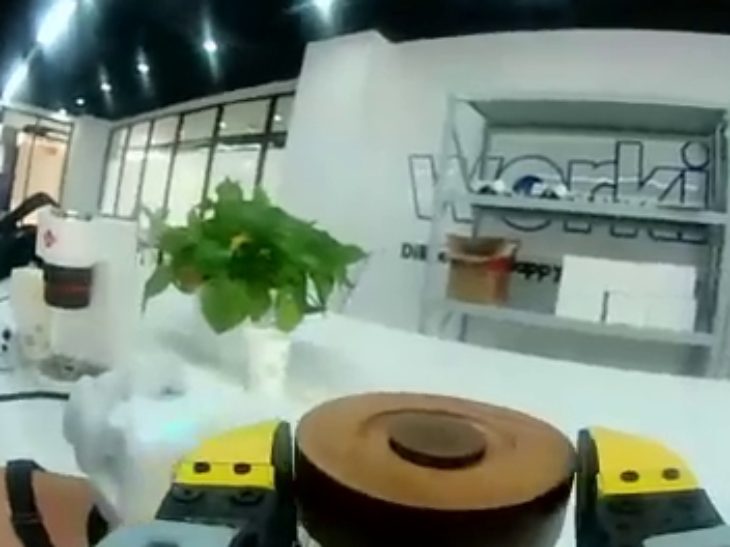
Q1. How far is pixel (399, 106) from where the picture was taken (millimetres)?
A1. It's roughly 3140 millimetres from the lens.

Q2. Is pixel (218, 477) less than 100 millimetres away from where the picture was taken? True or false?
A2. true

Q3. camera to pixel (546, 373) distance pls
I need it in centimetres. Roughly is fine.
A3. I'd say 85 centimetres.

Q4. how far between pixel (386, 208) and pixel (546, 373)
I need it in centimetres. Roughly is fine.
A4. 239 centimetres

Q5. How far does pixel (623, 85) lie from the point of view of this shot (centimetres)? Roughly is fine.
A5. 225 centimetres, roughly.

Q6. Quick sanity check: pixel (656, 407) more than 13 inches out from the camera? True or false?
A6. true

